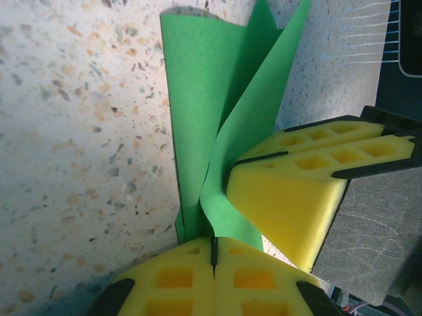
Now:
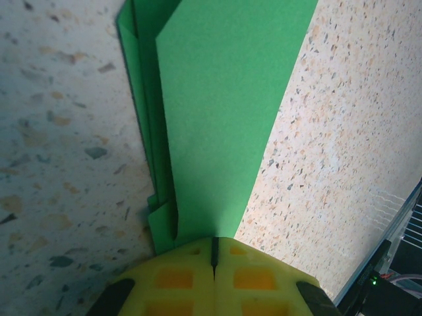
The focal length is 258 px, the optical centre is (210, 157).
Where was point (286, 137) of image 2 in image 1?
hidden
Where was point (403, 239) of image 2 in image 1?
hidden
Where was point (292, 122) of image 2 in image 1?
hidden
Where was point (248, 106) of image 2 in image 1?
[241, 219]
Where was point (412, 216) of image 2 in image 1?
hidden
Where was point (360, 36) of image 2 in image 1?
hidden
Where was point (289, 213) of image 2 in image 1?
hidden
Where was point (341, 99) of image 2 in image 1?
hidden
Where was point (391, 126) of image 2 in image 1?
hidden
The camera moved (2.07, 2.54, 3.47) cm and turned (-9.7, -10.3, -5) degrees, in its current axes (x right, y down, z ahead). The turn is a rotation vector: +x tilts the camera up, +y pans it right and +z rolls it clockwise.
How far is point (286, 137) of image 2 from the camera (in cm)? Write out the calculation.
In image 1: hidden, so can't triangulate
Depth by eye ≈ 10.6 cm
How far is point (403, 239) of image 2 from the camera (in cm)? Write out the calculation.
In image 1: hidden, so can't triangulate
Depth by eye ≈ 62.5 cm
